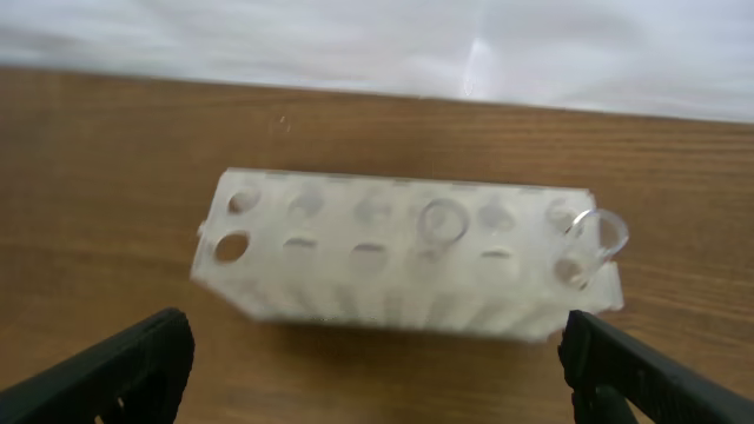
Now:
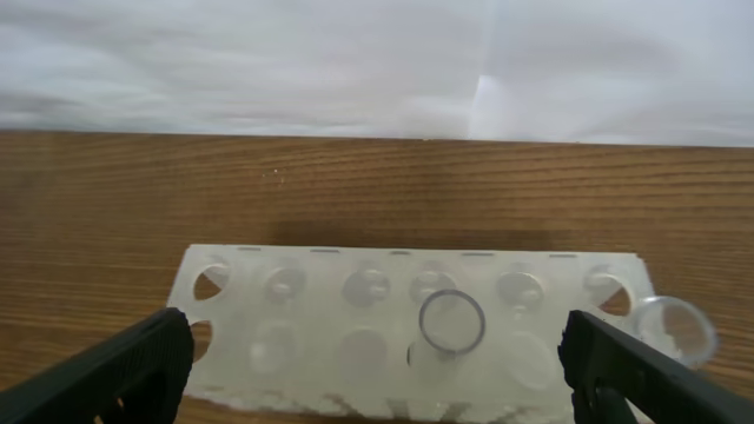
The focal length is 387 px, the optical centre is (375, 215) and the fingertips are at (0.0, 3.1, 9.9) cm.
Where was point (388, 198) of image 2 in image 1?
[386, 149]
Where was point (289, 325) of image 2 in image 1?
[309, 237]
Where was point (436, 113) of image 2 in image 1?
[432, 73]
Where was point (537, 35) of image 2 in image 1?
[527, 7]
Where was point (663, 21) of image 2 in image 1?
[636, 3]
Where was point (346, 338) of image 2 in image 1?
[356, 248]
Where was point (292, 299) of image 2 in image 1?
[313, 216]
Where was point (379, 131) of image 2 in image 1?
[379, 87]
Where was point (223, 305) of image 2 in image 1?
[255, 219]
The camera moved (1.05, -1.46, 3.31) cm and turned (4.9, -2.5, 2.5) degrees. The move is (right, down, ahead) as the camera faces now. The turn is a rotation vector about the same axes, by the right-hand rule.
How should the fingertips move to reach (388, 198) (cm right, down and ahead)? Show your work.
In image 1: (386, 149)
Lens distortion: small
Corrected for the turn = (386, 149) rotated by (-4.9, 2.5, -2.5) degrees = (401, 182)
Disparity in y = 182 - 198 = -16 px
Pixels from centre = 182 - 215 = -33 px
Depth = (focal length × move down - pixels from centre × move ahead) / disparity = (387 × (-1.46) - (-33) × 3.31) / (-16) = (-565.02 - (-109.23)) / (-16) = -455.79 / (-16) = 28.5 cm
Right of the camera = (x - centre x) × depth / focal length = (388 - 375) × 28.5 / 387 = 1.0 cm
Down from the camera = (y - centre y) × depth / focal length = (198 - 215) × 28.5 / 387 = -1.3 cm
Offset = (right, down, depth) - fingertips = (1.0, -1.3, 28.5) - (0.0, 3.1, 9.9) = (1.0, -4.4, 18.6) cm
Would the fingertips close on that exact spot? no
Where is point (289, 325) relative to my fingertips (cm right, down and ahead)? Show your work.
In image 1: (309, 237)
Lens distortion: small
Corrected for the turn = (309, 237) rotated by (-4.9, 2.5, -2.5) degrees = (328, 273)
Disparity in y = 273 - 325 = -52 px
Pixels from centre = 273 - 215 = 58 px
Depth = (focal length × move down - pixels from centre × move ahead) / disparity = (387 × (-1.46) - 58 × 3.31) / (-52) = (-565.02 - 191.98) / (-52) = -757 / (-52) = 14.6 cm
Right of the camera = (x - centre x) × depth / focal length = (289 - 375) × 14.6 / 387 = -3.2 cm
Down from the camera = (y - centre y) × depth / focal length = (325 - 215) × 14.6 / 387 = 4.1 cm
Offset = (right, down, depth) - fingertips = (-3.2, 4.1, 14.6) - (0.0, 3.1, 9.9) = (-3.2, 1.0, 4.7) cm
Would the fingertips close on that exact spot? no
